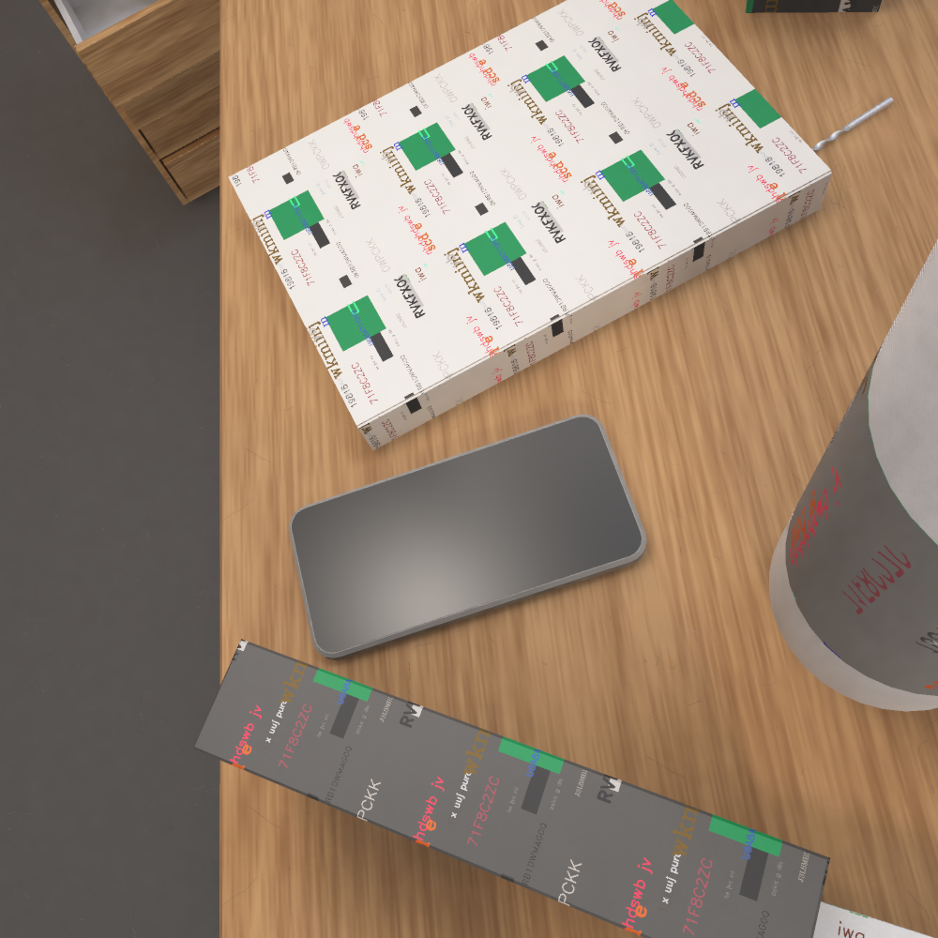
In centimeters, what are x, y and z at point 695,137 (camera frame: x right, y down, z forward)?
(10.2, -14.9, 40.1)

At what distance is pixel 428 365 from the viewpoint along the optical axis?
379 mm

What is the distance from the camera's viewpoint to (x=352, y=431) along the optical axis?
0.401m

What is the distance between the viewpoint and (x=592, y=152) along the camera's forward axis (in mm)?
407

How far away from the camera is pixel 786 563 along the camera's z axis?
1.008 feet

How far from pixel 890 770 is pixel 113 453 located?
47.48 inches

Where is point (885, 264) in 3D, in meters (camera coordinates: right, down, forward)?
(0.183, -0.089, 0.389)

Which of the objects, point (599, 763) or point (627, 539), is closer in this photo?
point (599, 763)

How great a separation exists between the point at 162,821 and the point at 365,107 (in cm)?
95.5

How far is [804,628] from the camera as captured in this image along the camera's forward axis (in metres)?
0.307

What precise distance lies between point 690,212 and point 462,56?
0.147 meters

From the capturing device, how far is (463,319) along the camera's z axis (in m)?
0.384

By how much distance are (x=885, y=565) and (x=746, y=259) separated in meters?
0.218

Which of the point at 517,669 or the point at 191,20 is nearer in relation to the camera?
the point at 517,669

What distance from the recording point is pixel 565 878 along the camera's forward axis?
240mm

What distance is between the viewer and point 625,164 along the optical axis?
1.317 feet

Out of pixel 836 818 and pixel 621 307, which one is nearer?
pixel 836 818

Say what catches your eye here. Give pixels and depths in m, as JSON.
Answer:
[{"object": "box", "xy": [509, 806], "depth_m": 0.249}]
